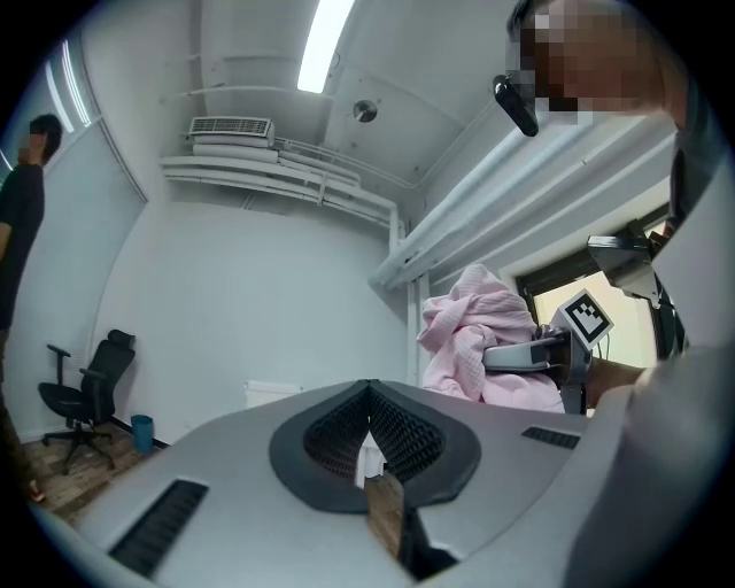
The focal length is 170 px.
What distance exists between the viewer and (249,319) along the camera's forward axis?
134.6 centimetres

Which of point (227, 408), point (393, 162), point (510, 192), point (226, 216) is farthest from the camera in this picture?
point (393, 162)

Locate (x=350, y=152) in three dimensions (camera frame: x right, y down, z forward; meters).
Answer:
(-0.188, -1.624, 1.643)

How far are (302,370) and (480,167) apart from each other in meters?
1.896

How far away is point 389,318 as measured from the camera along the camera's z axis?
1.831 metres

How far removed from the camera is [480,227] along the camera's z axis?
98.9 cm

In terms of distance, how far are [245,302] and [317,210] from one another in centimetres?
130.3

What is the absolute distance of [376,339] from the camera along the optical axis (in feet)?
5.600

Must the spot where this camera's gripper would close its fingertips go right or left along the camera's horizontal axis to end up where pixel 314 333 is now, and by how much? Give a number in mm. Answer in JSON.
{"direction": "left", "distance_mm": 491}

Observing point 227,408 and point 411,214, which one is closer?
point 227,408

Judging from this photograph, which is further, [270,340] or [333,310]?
[333,310]

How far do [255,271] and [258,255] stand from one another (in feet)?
0.570

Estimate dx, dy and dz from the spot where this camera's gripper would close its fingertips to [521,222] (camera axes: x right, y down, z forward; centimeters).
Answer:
(100.4, -53.0, 75.6)

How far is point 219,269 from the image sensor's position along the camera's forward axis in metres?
1.351

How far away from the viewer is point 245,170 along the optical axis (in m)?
1.323

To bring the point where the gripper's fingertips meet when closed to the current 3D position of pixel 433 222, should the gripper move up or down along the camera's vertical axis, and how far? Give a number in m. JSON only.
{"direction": "up", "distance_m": 0.527}

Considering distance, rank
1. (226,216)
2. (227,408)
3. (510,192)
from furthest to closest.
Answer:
(226,216), (227,408), (510,192)

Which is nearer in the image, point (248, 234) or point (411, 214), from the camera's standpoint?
point (248, 234)

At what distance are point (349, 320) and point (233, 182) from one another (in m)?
1.903

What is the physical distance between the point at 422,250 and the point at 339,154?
4.456 ft

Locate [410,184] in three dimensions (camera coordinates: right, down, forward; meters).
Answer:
(0.494, -1.267, 1.762)

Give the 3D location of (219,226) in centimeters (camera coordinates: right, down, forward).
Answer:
(-156.0, -72.1, 144.2)

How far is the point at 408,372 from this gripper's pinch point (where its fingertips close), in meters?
1.689

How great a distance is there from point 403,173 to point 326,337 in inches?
80.62

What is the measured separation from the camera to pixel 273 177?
145.0 cm

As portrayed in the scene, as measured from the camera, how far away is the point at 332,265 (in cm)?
177.3

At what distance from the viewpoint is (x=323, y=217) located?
1910mm
